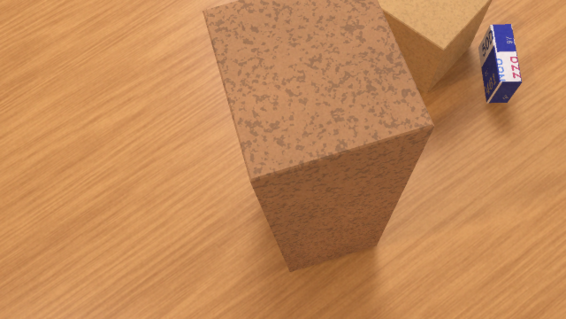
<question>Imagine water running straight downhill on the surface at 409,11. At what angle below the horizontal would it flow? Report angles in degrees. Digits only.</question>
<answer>0</answer>
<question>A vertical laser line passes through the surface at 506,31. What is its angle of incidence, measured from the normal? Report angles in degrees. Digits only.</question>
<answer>0</answer>
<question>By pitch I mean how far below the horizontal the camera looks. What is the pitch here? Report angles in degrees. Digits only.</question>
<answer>68</answer>
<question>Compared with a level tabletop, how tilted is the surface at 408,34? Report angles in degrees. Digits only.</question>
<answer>90</answer>
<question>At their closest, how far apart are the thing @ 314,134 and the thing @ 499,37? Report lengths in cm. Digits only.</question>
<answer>13.1</answer>
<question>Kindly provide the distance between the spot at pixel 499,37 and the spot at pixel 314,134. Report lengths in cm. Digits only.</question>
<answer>29.1</answer>
